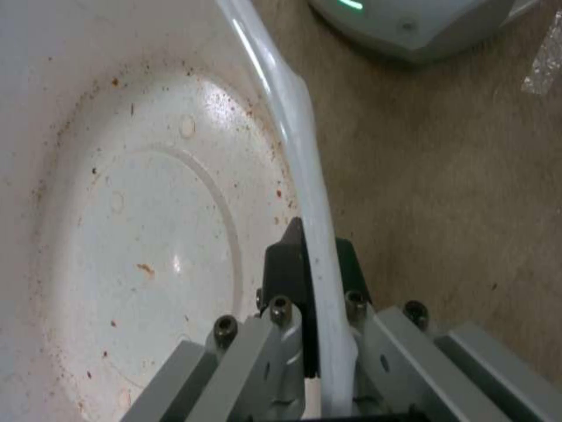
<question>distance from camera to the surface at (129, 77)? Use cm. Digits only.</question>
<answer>18.6</answer>
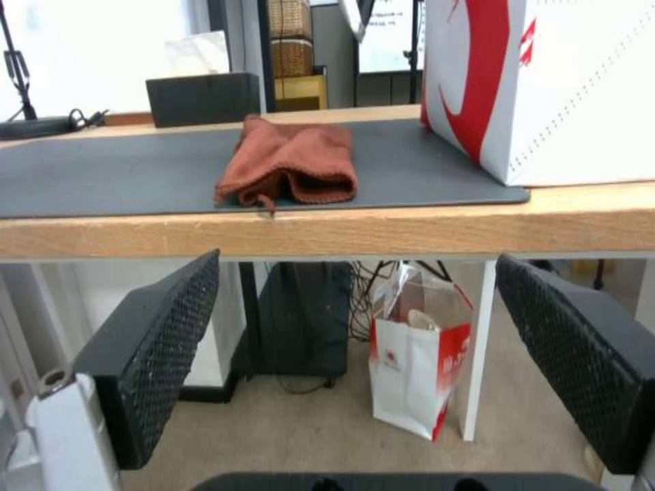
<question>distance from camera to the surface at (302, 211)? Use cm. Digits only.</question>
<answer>24.1</answer>
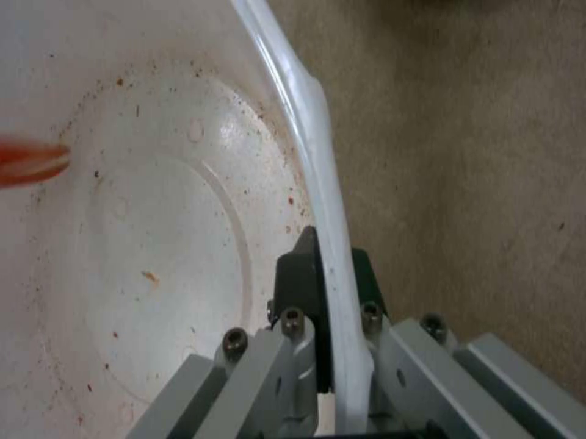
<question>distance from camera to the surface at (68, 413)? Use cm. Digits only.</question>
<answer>18.7</answer>
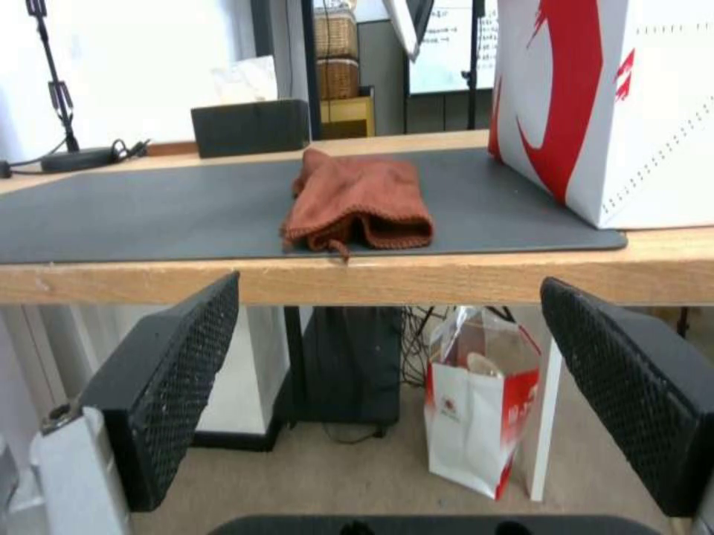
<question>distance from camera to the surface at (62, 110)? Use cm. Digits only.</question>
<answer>80.3</answer>
